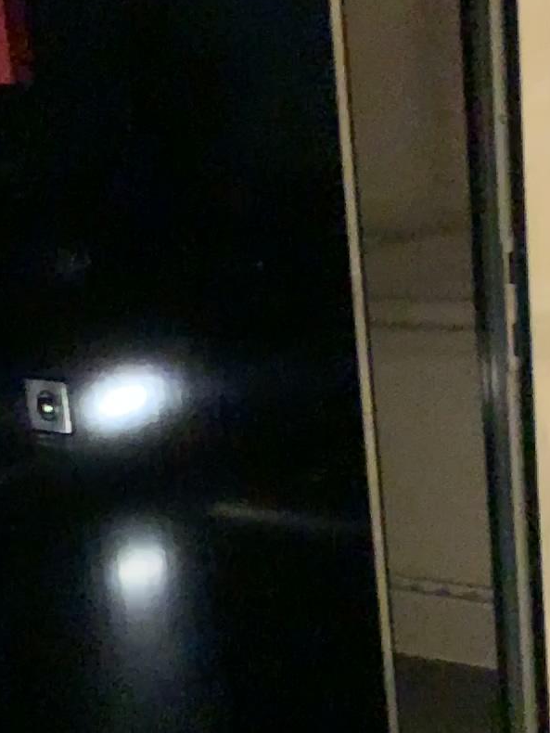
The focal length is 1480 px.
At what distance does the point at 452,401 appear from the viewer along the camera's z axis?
190cm

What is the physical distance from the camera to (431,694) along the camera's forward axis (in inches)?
75.0

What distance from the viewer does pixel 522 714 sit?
7.01ft

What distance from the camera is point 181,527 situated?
199cm

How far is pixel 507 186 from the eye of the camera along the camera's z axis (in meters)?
1.96

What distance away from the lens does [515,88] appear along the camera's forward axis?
2.05 meters

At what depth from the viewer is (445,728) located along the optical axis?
75.7 inches

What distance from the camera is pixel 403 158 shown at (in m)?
1.79
